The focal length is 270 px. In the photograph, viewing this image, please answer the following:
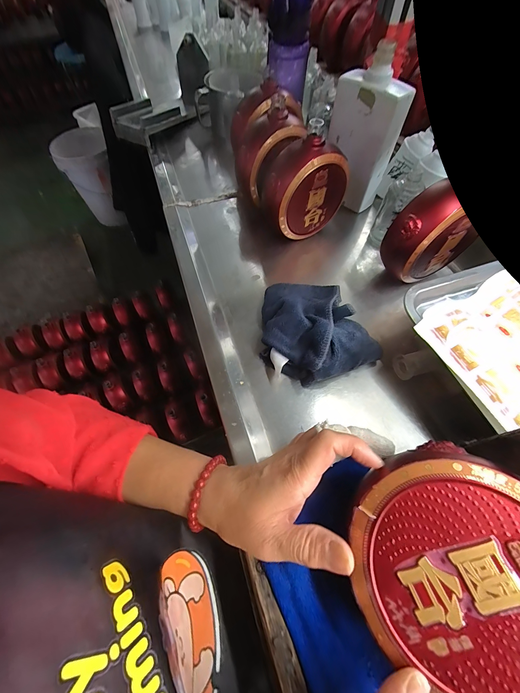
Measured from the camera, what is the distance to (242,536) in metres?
0.189

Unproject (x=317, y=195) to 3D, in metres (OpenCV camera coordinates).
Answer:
(0.088, -0.232, 0.411)

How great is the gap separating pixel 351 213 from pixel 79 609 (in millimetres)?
617

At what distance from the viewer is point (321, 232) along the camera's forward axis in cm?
49.7

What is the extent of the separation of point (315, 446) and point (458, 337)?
0.236 m

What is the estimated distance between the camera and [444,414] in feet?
1.098

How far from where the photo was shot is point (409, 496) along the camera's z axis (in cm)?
17.7

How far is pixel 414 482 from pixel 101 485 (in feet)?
0.836

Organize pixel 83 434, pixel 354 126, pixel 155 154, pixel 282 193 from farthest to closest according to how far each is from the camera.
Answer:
1. pixel 155 154
2. pixel 354 126
3. pixel 282 193
4. pixel 83 434

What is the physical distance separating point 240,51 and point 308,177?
2.189 ft

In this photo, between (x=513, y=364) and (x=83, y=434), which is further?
(x=513, y=364)

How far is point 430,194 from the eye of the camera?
1.132ft

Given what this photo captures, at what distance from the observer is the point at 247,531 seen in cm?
18.8

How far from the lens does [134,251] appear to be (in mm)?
1177

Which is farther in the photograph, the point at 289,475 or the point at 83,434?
the point at 83,434

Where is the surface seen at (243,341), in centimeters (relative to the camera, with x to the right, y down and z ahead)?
(-2.3, -0.7, 37.4)

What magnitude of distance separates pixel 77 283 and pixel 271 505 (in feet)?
4.559

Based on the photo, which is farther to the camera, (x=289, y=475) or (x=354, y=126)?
(x=354, y=126)

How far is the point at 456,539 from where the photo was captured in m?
0.163

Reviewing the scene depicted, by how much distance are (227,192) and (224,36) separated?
24.50 inches

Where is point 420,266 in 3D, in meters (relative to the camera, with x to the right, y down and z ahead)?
(0.229, -0.114, 0.384)

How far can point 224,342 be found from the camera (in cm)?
36.7

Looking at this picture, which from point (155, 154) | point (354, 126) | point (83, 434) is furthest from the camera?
point (155, 154)
